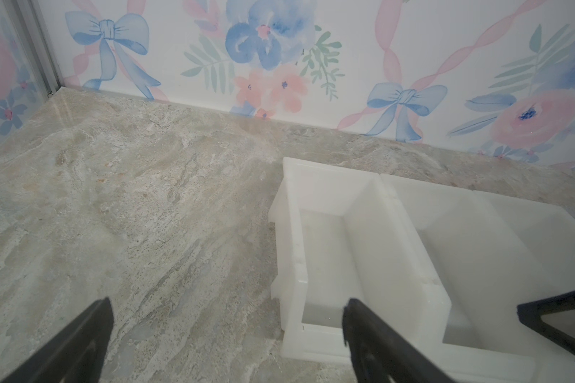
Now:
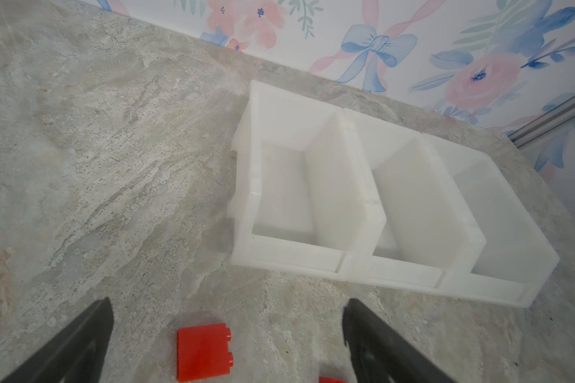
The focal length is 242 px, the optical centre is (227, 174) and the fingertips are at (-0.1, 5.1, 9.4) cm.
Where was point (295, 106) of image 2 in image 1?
[329, 176]
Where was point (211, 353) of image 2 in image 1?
out of view
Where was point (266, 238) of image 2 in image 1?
[317, 327]
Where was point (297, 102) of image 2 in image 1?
[332, 173]
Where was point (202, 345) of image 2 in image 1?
out of view
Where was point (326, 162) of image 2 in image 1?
[370, 231]
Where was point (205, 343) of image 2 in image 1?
out of view
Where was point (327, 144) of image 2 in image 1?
[368, 212]
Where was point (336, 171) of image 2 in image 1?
[383, 243]
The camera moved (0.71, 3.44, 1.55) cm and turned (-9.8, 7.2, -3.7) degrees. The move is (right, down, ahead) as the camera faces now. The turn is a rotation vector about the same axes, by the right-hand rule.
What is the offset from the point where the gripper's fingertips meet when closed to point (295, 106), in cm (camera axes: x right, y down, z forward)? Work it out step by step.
Same point in image 1: (329, 176)
Lens distortion: small, but non-square pixels can throw off triangulation
Depth by eye ≈ 28.9 cm
Right of the camera ≈ 8.1 cm
Down from the camera ≈ -7.6 cm
Offset = (right, down, depth) − fingertips = (8.1, -7.6, 28.9) − (-0.1, 5.1, 9.4) = (8.2, -12.7, 19.5) cm
Would closing now pinch that exact spot? no
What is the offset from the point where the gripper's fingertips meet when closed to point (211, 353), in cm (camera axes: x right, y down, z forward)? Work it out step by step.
Same point in image 1: out of view, so can't triangulate
Depth by eye ≈ 18.6 cm
Right of the camera ≈ -1.2 cm
Down from the camera ≈ 12.9 cm
Offset = (right, down, depth) − fingertips = (-1.2, 12.9, 18.6) − (-0.1, 5.1, 9.4) = (-1.1, 7.8, 9.2) cm
Would closing now pinch that exact spot? no
